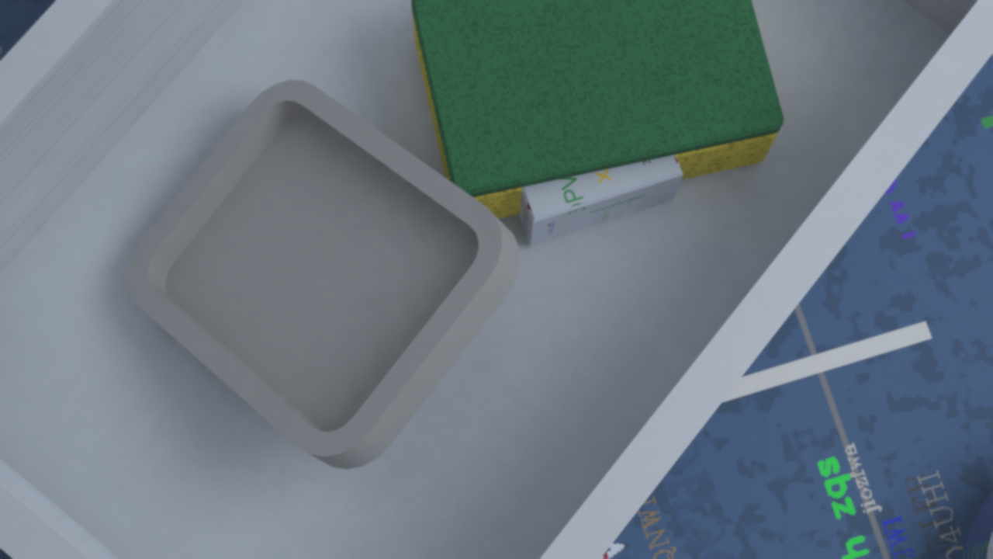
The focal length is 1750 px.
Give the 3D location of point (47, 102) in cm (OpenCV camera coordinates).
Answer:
(-11.9, -4.7, 46.6)

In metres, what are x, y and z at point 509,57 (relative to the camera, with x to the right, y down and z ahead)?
(0.004, -0.063, 0.495)

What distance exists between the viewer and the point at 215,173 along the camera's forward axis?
1.652ft

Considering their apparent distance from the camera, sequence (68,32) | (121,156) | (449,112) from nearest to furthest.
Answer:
(68,32), (449,112), (121,156)

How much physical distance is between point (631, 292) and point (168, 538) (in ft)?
0.50

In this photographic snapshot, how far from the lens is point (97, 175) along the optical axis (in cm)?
52.2

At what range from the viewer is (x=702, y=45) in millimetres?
496

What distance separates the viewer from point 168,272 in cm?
50.9

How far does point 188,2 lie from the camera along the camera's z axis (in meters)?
0.50

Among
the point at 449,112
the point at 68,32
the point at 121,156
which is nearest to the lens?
the point at 68,32

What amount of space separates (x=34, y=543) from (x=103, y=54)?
0.443ft

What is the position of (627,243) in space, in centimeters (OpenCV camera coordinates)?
(3.9, -1.1, 51.8)

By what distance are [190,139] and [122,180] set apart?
0.077 ft

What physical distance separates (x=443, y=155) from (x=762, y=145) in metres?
0.09

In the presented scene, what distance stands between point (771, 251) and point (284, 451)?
15.4 centimetres

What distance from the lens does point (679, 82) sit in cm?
49.4

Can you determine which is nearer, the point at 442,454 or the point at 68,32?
the point at 68,32

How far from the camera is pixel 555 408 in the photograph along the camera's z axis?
50.6 centimetres

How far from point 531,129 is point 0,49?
0.557 ft

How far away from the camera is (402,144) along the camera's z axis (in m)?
0.53

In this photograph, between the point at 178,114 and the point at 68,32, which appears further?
the point at 178,114

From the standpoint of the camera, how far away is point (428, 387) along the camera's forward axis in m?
0.46
